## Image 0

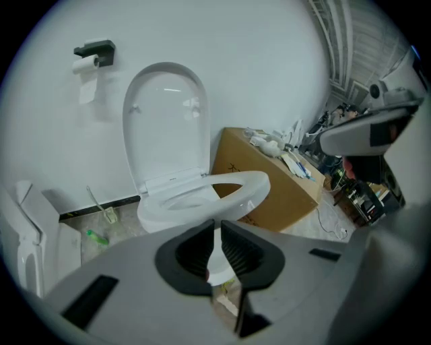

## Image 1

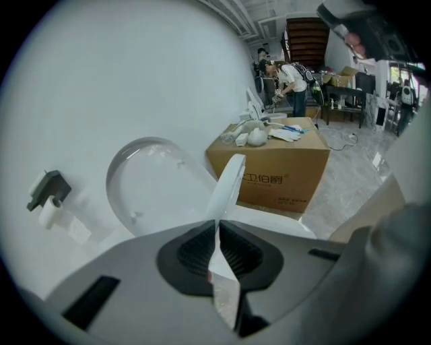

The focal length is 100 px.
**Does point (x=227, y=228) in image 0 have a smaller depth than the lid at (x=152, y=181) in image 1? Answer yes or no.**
yes

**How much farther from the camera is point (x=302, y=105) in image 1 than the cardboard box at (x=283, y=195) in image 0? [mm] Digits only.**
719

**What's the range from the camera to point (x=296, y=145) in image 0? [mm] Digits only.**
1587

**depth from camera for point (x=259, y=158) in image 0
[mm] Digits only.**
571

